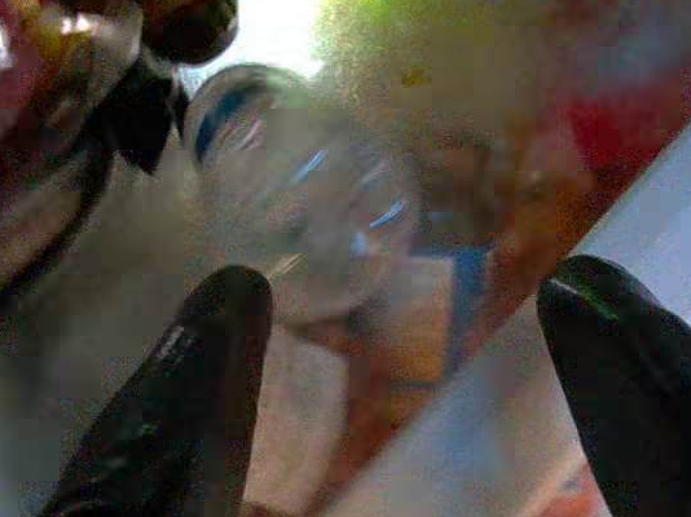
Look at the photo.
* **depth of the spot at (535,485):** 0.109 metres.
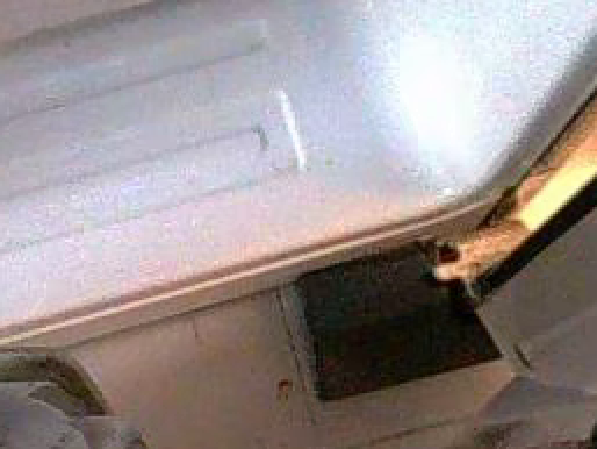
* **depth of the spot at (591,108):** 0.302 metres.
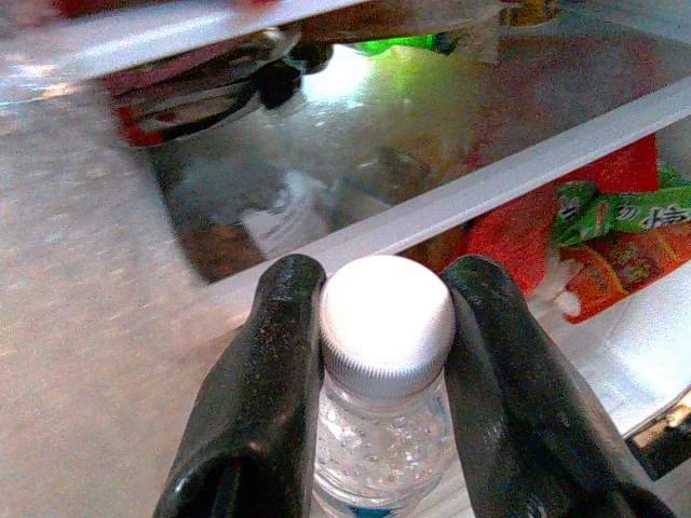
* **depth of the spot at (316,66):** 0.478 metres.
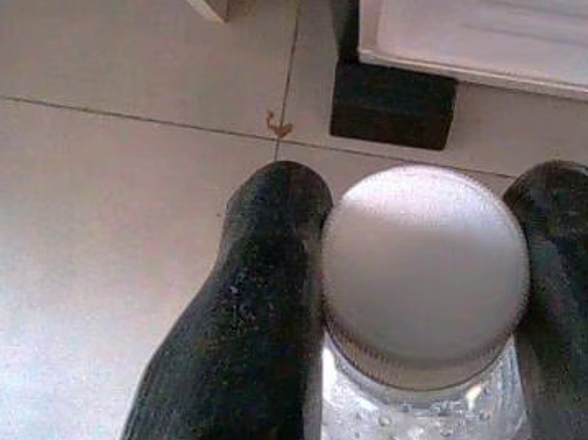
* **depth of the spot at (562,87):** 0.552 metres.
